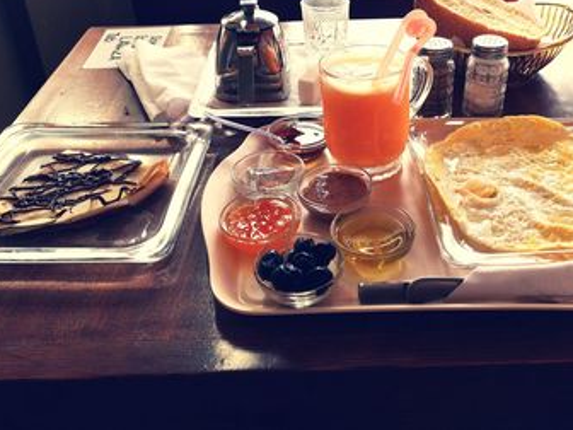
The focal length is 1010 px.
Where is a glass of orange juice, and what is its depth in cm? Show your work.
Position in the image: (369, 106)
Endpoints: (369, 46), (374, 180)
Apparent size = sqrt((374 - 369)**2 + (180 - 46)**2) = 134 px
Physical size ~ 12.0 cm
Distance = focal length * physical size / apparent size = 1010 * 12.0 / 134 = 90.4 cm
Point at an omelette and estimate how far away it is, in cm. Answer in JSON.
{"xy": [546, 190], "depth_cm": 86.7}
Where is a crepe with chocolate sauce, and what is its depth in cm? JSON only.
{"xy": [74, 191], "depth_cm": 88.2}
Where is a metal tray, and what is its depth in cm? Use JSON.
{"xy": [427, 236], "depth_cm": 83.3}
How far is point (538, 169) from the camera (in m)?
0.899
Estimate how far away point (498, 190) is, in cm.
86.8
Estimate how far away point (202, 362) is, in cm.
73.6
